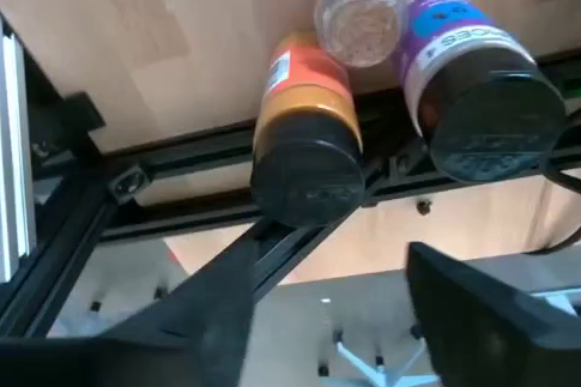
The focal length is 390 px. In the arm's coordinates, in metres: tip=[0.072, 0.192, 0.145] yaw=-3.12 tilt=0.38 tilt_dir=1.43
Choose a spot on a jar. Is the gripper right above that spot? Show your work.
Jar: at (307, 179)
Going straight down, the gripper lands at: (335, 147)
Error right in the picture ≈ -0.010 m
Error up in the picture ≈ -0.012 m
Picture right, in the arm's axes = (cos(yaw), sin(yaw)) = (cos(-3.12), sin(-3.12)) = (-1.000, -0.022)
Picture up, in the arm's axes = (-sin(yaw), cos(yaw)) = (0.022, -1.000)
Move = error right × picture right + error up × picture up = -0.010 × (-1.000, -0.022) + (-0.012) × (0.022, -1.000) = (0.010, 0.012) m
New position = tip + move = (0.072, 0.192) + (0.010, 0.012) = (0.082, 0.204) m
Length of the move = √(0.010² + 0.012²) = 0.016 m
Lined up (within 0.02 m)? 0.016 < 0.02, so yes
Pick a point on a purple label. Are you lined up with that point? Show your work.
Purple label: at (442, 11)
Going straight down, the gripper lands at: (335, 147)
Error right in the picture ≈ 0.045 m
Error up in the picture ≈ 0.033 m
Picture right, in the arm's axes = (cos(yaw), sin(yaw)) = (cos(-3.12), sin(-3.12)) = (-1.000, -0.022)
Picture up, in the arm's axes = (-sin(yaw), cos(yaw)) = (0.022, -1.000)
Move = error right × picture right + error up × picture up = 0.045 × (-1.000, -0.022) + 0.033 × (0.022, -1.000) = (-0.044, -0.034) m
New position = tip + move = (0.072, 0.192) + (-0.044, -0.034) = (0.028, 0.158) m
Length of the move = √((-0.044)² + (-0.034)²) = 0.056 m
Lined up (within 0.02 m)? 0.056 ≥ 0.02, so no
